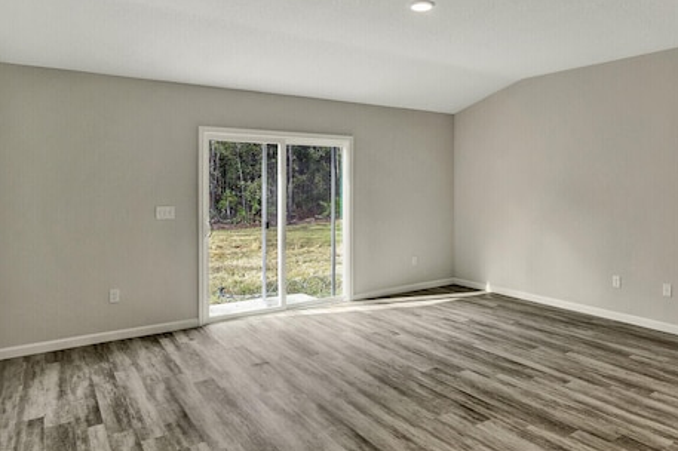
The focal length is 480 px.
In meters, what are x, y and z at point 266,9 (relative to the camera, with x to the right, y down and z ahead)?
(-0.54, -1.62, 3.53)

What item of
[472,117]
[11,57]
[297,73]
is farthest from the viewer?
[472,117]

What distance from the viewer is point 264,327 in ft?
16.7

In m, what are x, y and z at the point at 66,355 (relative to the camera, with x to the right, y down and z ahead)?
(-2.33, 1.10, 4.41)

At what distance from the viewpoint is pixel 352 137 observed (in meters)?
6.00

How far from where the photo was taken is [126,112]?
15.5 ft

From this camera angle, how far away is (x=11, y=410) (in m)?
3.36

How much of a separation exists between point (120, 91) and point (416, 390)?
12.5ft

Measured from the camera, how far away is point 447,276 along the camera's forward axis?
702 centimetres

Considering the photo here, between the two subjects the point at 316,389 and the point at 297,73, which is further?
the point at 297,73

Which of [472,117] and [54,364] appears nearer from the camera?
[54,364]

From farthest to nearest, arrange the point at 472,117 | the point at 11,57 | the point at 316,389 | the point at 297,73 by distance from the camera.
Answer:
the point at 472,117 > the point at 297,73 > the point at 11,57 > the point at 316,389

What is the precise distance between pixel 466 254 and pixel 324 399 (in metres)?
4.05

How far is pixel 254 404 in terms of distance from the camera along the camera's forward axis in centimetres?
332

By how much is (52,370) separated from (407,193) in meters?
4.32

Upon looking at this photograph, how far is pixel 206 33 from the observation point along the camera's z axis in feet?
13.0

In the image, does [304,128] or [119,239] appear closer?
[119,239]

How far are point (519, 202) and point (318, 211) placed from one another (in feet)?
8.39

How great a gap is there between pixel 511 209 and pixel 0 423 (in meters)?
5.34

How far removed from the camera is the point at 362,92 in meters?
5.67

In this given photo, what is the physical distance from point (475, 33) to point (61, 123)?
3.77m

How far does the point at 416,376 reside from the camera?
12.1ft

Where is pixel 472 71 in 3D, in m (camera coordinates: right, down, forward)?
(1.55, -1.78, 5.32)
